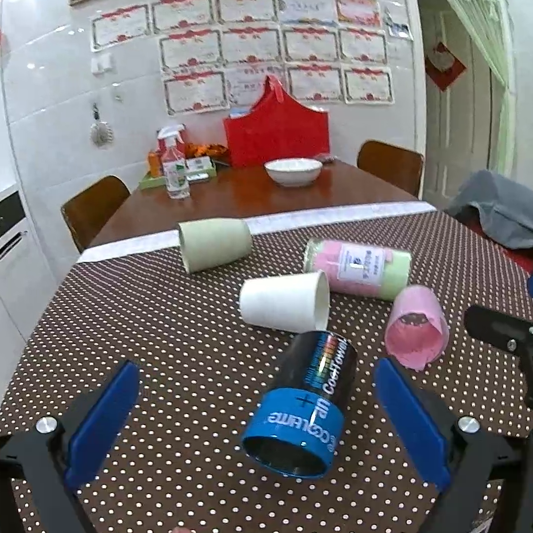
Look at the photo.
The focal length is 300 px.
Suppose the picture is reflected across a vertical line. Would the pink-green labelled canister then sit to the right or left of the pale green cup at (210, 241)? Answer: Left.
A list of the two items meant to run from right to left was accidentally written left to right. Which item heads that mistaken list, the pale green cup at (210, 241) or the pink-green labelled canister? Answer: The pale green cup.
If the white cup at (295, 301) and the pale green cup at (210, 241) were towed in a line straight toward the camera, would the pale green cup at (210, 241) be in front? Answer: No.
